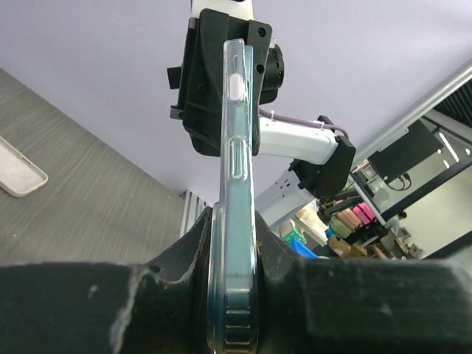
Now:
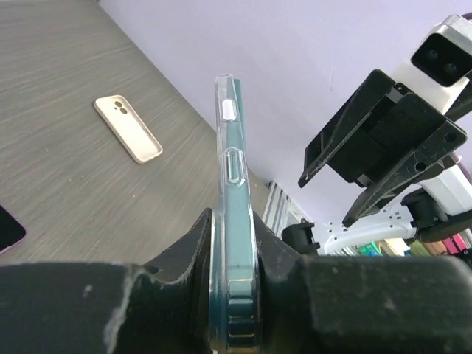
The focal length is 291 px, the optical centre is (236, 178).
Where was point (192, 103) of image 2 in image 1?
[81, 123]
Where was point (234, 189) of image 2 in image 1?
moved
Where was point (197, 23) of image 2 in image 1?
[69, 36]
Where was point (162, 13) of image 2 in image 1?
[25, 27]
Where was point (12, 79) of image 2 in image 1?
out of view
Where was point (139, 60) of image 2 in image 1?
[3, 82]
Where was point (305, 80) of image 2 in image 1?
hidden
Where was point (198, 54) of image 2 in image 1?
[79, 70]
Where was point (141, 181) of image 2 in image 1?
[24, 217]
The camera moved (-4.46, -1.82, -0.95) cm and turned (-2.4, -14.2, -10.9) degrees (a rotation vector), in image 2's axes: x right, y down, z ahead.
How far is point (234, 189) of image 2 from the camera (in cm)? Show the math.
Same point in image 1: it moved, so can't triangulate
Estimated depth ≈ 9.9 cm
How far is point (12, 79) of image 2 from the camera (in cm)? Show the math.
Same point in image 1: out of view, so can't triangulate
Estimated depth ≈ 45.4 cm
